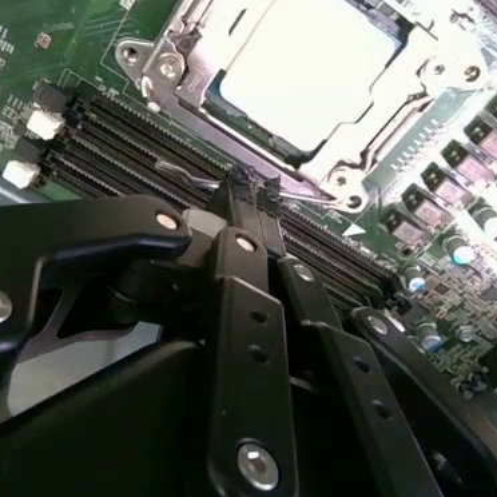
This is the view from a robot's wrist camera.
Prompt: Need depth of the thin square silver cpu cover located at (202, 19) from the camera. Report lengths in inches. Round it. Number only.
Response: 6

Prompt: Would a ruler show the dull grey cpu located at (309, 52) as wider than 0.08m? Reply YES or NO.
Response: NO

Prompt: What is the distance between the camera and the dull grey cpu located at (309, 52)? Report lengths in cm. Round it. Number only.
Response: 16

